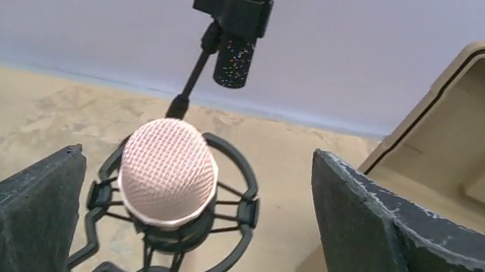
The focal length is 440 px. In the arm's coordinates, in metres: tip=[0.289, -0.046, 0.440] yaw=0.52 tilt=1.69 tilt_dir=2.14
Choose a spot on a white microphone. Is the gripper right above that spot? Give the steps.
White microphone: at (169, 170)
Going straight down, the gripper lands: below the picture
Gap right in the picture ≈ 0.002 m
Gap up in the picture ≈ 0.031 m
Picture right, in the arm's axes = (cos(yaw), sin(yaw)) = (cos(0.52), sin(0.52)) = (0.868, 0.497)
Picture up, in the arm's axes = (-sin(yaw), cos(yaw)) = (-0.497, 0.868)
Move = gap right × picture right + gap up × picture up = 0.002 × (0.868, 0.497) + 0.031 × (-0.497, 0.868) = (-0.014, 0.028) m
Goal = tip + move = (0.289, -0.046) + (-0.014, 0.028) = (0.275, -0.018) m
Distance to move = √((-0.014)² + 0.028²) = 0.031 m
Lined up (within 0.02 m)? 0.031 ≥ 0.02, so no
